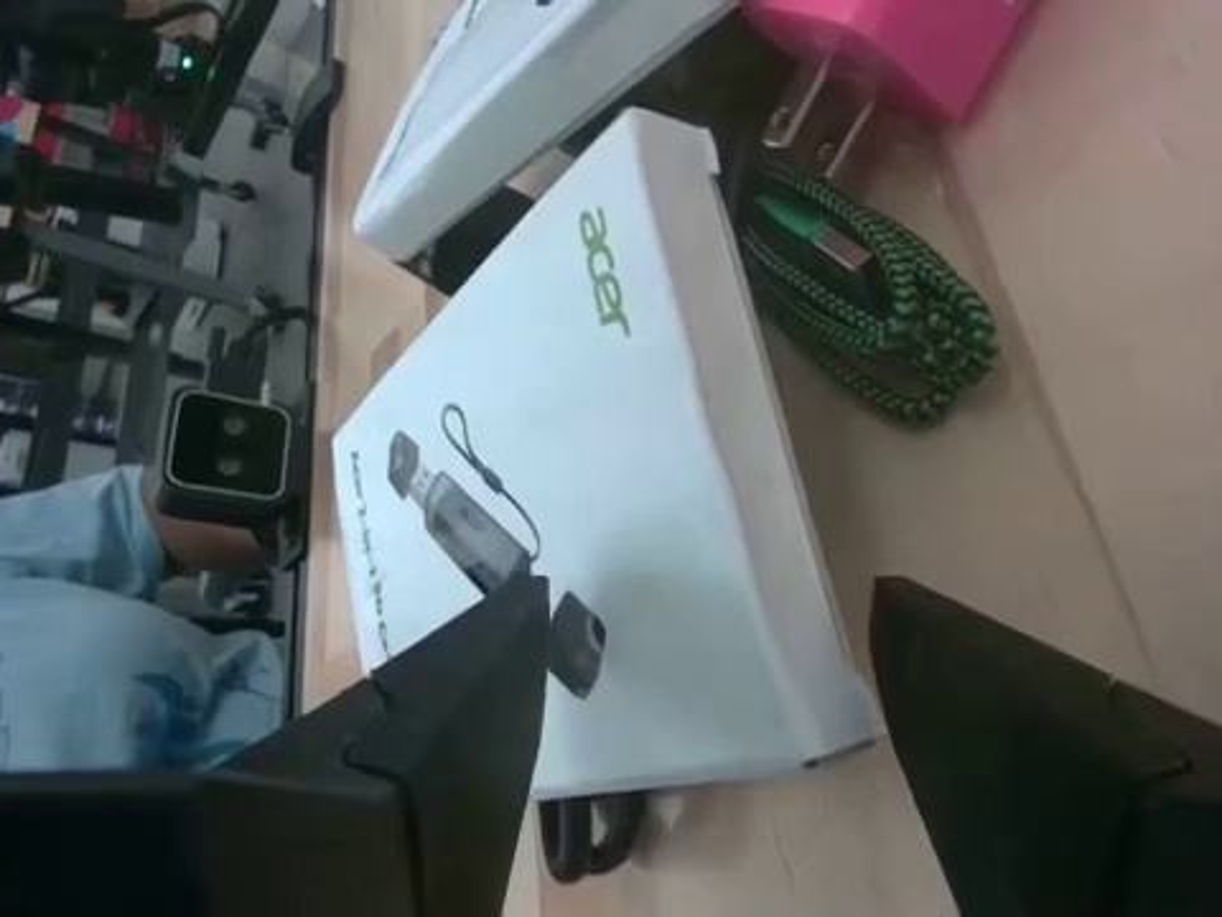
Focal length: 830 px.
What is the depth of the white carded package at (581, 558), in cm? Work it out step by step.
Physical size ~ 8.2 cm
Edges: (494, 253), (646, 784)
Size in pixels = sqrt((646 - 494)**2 + (784 - 253)**2) = 552 px
Depth = focal length * physical size / size in pixels = 830 * 8.2 / 552 = 12.3 cm
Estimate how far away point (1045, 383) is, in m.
0.120
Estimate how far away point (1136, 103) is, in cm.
11.7
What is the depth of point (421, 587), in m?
0.152
